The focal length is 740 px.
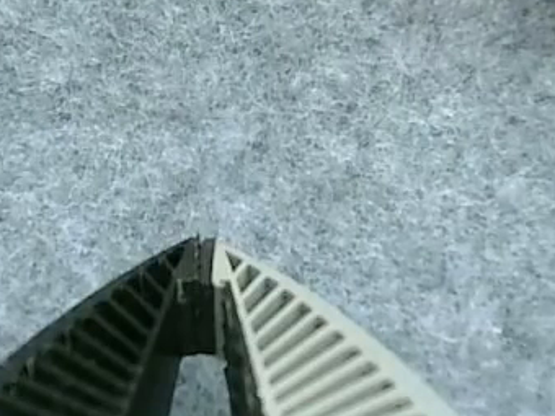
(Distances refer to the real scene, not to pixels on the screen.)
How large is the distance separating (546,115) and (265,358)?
80mm

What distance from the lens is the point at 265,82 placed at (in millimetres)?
141

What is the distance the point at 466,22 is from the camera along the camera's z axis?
0.143m

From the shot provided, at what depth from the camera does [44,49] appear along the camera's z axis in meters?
0.136

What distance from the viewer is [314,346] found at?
0.103m

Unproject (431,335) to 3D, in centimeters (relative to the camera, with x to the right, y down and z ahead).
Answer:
(2.9, 2.4, 14.7)

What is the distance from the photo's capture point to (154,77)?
5.45 inches

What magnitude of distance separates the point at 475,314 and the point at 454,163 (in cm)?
2.9

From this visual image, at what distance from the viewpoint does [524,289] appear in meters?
0.148

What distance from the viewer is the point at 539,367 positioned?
150 mm

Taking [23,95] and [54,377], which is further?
[23,95]

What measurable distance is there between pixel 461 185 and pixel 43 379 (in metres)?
0.086

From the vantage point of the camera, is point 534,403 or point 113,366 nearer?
point 113,366

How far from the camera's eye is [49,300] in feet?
0.463

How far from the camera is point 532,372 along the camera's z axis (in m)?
0.150

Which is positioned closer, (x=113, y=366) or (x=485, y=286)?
(x=113, y=366)

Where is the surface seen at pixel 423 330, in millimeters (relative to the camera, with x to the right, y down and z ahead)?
(28, 23, 147)

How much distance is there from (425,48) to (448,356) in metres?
0.059

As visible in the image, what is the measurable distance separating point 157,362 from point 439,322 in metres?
0.063

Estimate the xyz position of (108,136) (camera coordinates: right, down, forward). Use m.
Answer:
(-0.032, -0.014, 0.139)

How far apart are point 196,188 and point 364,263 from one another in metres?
0.035
